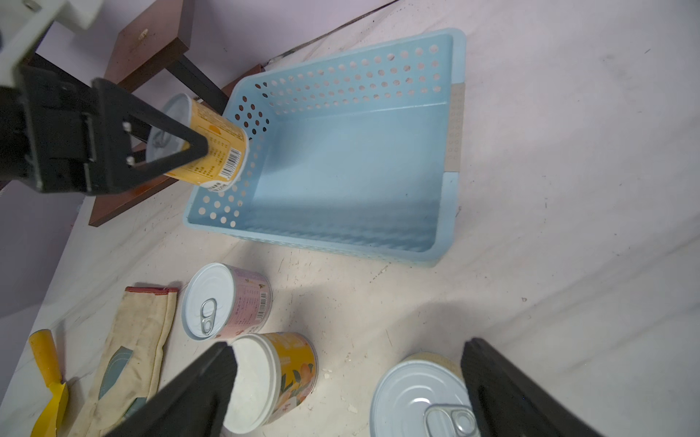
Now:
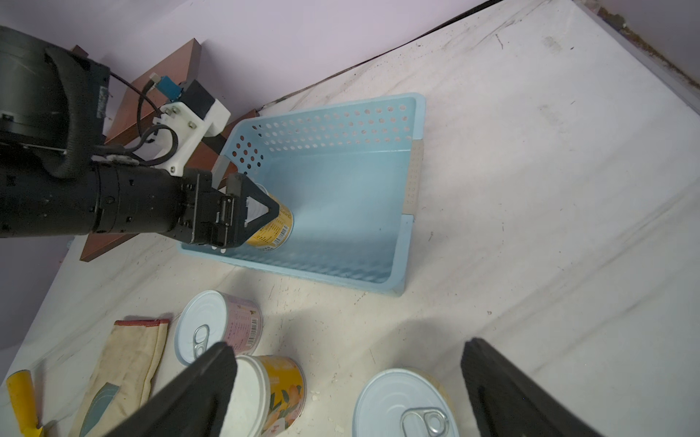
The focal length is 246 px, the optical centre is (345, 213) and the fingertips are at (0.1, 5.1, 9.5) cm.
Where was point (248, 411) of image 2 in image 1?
[258, 392]
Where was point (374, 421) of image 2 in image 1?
[395, 414]
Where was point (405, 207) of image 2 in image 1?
[447, 164]
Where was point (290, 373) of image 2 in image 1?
[301, 351]
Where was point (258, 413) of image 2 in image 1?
[268, 394]
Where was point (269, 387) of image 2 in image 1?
[280, 368]
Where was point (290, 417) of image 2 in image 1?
[301, 395]
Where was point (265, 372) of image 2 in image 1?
[275, 352]
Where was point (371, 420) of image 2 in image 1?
[391, 412]
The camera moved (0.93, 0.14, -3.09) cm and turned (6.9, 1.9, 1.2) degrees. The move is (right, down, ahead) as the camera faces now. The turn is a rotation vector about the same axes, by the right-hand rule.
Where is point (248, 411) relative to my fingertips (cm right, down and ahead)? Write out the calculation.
Same point in image 1: (258, 392)
Lens distortion: small
Without the rotation = (258, 392) rotated by (-6.9, -1.9, -1.2) degrees = (243, 447)
Shift in y = 447 - 411 = 36 px
Pixels from centre = 447 - 213 = 234 px
Depth = (focal length * move down - pixels from centre * move ahead) / shift = (246 * 0.14 - 234 * (-3.09)) / 36 = (34.44 - (-723.06)) / 36 = 757.5 / 36 = 21.0 cm
Right of the camera ~ -8.3 cm
Down from the camera ~ 15.8 cm
Offset = (right, down, depth) - fingertips = (-8.3, 15.8, 21.0) - (0.1, 5.1, 9.5) = (-8.4, 10.7, 11.5) cm
Between the fingers? no
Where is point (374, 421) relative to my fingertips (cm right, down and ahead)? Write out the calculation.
Same point in image 1: (395, 414)
Lens distortion: small
Without the rotation = (395, 414) rotated by (-6.9, -1.9, -1.2) degrees = (397, 466)
Shift in y = 466 - 421 = 45 px
Pixels from centre = 466 - 213 = 253 px
Depth = (focal length * move down - pixels from centre * move ahead) / shift = (246 * 0.14 - 253 * (-3.09)) / 45 = (34.44 - (-781.77)) / 45 = 816.21 / 45 = 18.1 cm
Right of the camera ~ 2.1 cm
Down from the camera ~ 14.3 cm
Offset = (right, down, depth) - fingertips = (2.1, 14.3, 18.1) - (0.1, 5.1, 9.5) = (2.0, 9.2, 8.6) cm
Between the fingers? no
